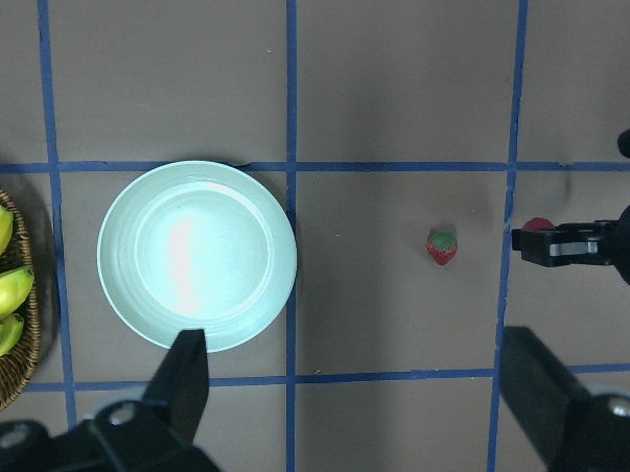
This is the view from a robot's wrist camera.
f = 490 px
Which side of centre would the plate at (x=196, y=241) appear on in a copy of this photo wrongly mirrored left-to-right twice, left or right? left
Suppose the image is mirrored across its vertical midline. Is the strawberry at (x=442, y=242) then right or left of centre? left
